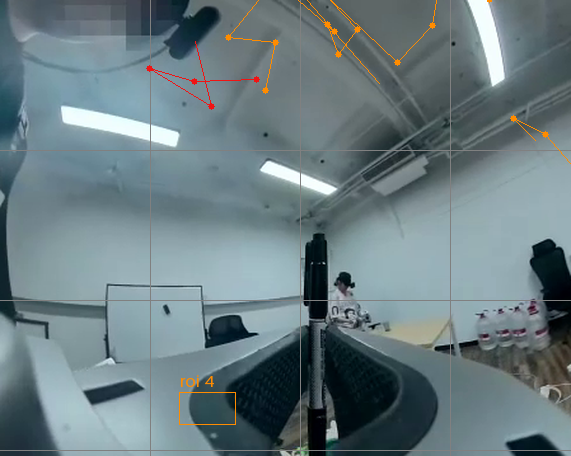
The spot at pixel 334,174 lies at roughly 3.45m from the camera.
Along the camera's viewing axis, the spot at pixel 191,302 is 2.35m out.
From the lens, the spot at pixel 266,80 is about 1.92m away.
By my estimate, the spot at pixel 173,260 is 2.65m from the camera.
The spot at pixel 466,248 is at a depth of 2.05m.
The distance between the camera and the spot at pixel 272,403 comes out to 0.07m.
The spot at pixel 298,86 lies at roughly 1.99m from the camera.
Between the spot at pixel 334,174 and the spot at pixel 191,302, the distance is 3.12m.
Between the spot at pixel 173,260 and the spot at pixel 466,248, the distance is 4.29m.
